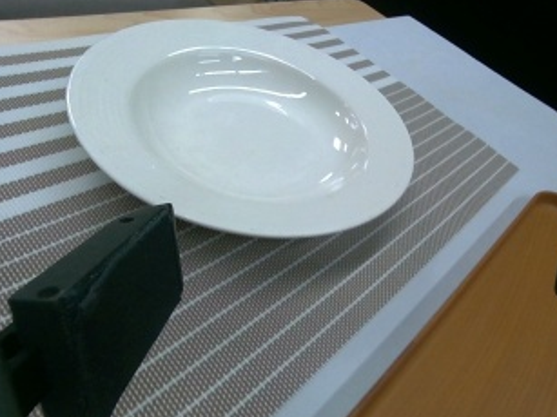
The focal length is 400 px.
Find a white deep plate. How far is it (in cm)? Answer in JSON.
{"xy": [229, 122], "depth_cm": 27.8}
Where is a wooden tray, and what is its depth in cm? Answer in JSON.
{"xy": [507, 365], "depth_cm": 21.6}
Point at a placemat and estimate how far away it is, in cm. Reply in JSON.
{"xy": [282, 296], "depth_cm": 20.7}
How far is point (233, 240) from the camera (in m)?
0.220
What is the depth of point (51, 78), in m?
0.261
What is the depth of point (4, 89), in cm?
24.2
